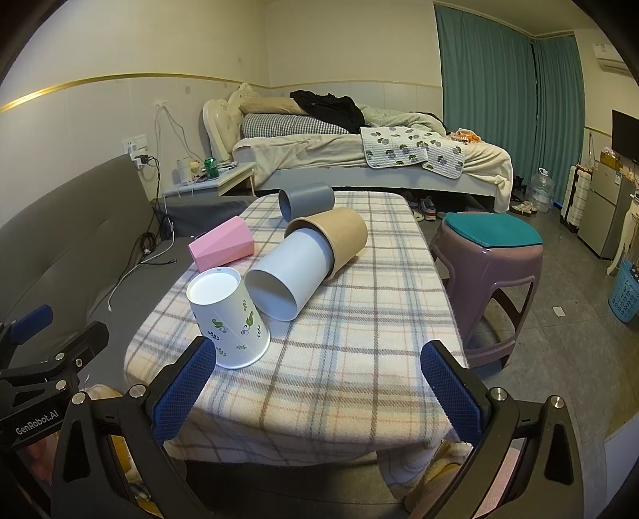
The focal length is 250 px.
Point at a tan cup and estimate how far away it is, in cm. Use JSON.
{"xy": [340, 236], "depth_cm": 29.7}
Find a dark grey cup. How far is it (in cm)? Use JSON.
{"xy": [306, 200], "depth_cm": 46.6}
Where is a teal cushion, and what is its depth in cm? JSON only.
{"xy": [494, 229], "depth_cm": 51.4}
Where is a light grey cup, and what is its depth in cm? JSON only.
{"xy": [292, 276], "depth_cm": 24.3}
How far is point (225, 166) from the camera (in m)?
1.270
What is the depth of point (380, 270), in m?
0.339
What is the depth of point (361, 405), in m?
0.182
